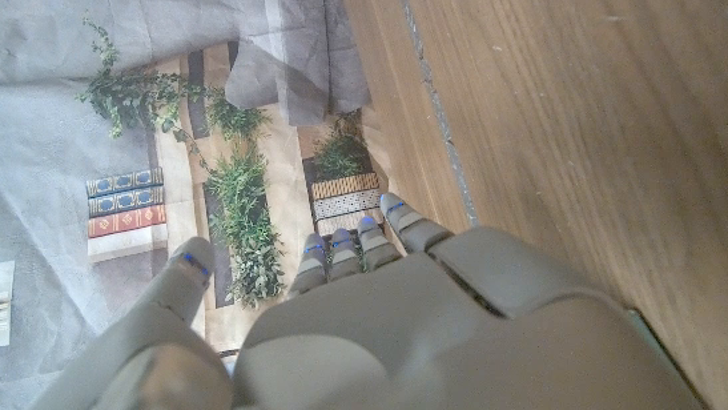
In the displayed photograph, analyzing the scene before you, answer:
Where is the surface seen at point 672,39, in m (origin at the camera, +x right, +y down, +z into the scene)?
(0.095, -0.047, 0.102)

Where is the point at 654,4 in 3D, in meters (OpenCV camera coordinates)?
(0.092, -0.059, 0.105)

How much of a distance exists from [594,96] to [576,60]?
0.66 inches

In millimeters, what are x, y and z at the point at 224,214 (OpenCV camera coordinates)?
(-248, 16, 506)

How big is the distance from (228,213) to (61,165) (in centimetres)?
32.6

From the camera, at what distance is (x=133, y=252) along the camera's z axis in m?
0.48

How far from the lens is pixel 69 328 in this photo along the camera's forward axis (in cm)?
46.0

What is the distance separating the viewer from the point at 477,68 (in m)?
0.21

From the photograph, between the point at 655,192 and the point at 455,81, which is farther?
the point at 455,81

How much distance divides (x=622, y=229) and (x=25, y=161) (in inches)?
32.43

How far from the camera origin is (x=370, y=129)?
1.772ft

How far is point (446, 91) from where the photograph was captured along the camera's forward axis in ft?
0.85

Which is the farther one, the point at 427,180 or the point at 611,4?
the point at 427,180

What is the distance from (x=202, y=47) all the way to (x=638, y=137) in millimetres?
673

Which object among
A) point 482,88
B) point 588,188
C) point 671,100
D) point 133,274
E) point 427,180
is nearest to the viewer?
point 671,100

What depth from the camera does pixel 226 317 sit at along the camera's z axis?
483mm

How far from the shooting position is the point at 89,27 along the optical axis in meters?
0.55

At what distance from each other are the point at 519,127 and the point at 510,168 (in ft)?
0.09

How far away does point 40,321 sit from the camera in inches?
17.93

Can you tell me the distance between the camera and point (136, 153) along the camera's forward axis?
1.642ft

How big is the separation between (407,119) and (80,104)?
59.2 centimetres

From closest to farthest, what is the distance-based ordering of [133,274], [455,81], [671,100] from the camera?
[671,100]
[455,81]
[133,274]

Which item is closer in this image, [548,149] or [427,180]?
[548,149]
